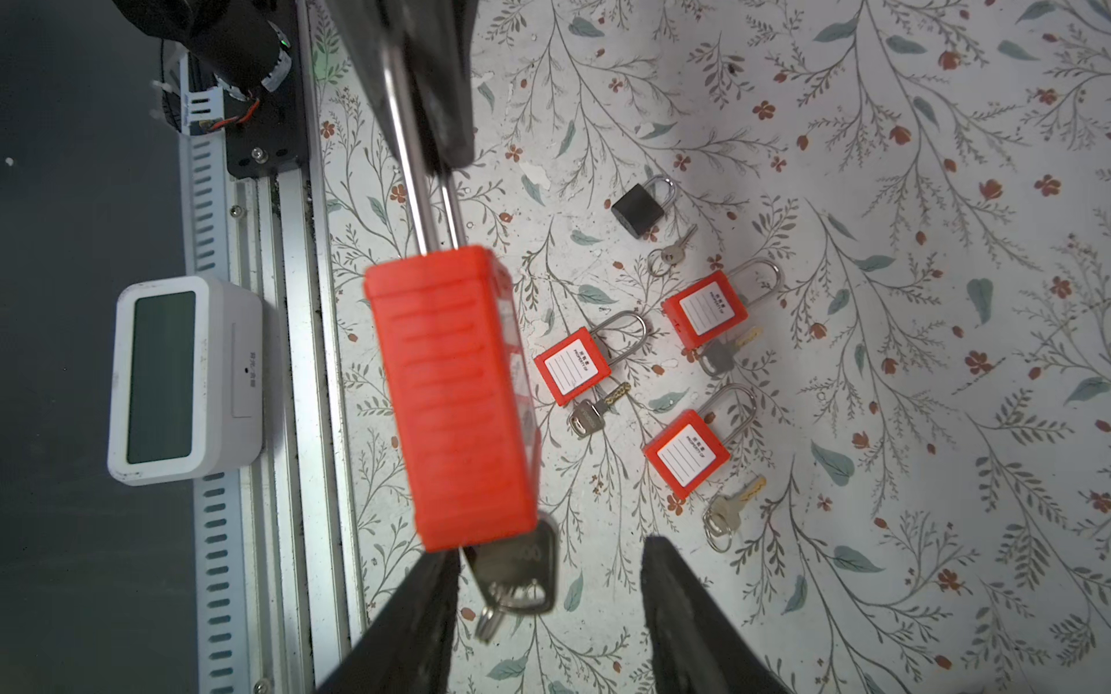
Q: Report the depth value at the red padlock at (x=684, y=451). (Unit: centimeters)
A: ~26.7 centimeters
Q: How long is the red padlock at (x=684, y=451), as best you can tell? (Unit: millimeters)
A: ~92 millimeters
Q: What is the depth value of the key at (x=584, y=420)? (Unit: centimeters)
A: ~29.2 centimeters
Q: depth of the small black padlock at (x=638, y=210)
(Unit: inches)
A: ~12.0 inches
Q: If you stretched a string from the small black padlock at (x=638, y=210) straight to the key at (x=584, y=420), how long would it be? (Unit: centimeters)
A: ~15.8 centimeters
